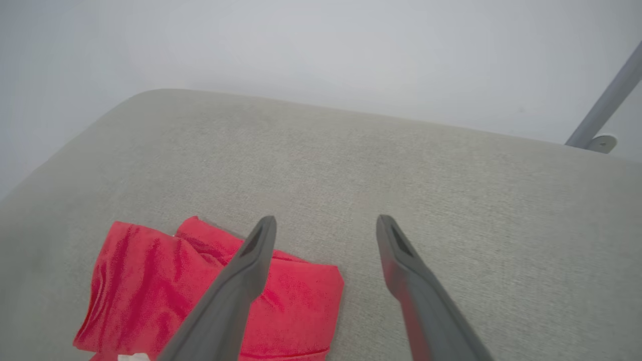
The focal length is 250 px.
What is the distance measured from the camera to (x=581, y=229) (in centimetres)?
25.0

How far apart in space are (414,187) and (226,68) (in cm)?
59.5

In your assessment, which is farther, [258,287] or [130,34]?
[130,34]

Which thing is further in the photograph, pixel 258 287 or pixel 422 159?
pixel 422 159

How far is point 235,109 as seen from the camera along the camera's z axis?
1.603 feet

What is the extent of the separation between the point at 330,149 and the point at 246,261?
11.70 inches

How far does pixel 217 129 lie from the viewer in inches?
17.41

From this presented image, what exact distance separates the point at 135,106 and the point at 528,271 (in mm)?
796

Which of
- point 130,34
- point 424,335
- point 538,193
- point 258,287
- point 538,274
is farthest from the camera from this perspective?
point 130,34

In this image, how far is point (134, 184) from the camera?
14.84 inches

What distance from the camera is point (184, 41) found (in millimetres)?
640

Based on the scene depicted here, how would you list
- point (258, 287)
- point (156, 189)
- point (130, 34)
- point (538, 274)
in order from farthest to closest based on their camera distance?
point (130, 34) > point (156, 189) > point (538, 274) > point (258, 287)

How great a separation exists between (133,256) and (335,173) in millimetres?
234

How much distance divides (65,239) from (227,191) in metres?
0.250

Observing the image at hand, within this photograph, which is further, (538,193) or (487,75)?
(487,75)

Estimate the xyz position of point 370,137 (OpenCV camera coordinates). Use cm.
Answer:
(7.8, -6.6, 37.9)

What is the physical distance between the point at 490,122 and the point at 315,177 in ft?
1.384

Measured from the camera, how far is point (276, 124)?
43.0 cm

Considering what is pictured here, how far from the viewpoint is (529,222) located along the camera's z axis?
0.260 m

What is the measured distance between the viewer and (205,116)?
487 mm

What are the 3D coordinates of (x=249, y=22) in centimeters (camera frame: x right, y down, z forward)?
(-15.5, -35.0, 53.9)

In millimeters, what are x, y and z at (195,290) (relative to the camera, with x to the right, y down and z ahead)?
(-109, 97, 217)

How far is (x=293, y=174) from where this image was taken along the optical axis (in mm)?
339
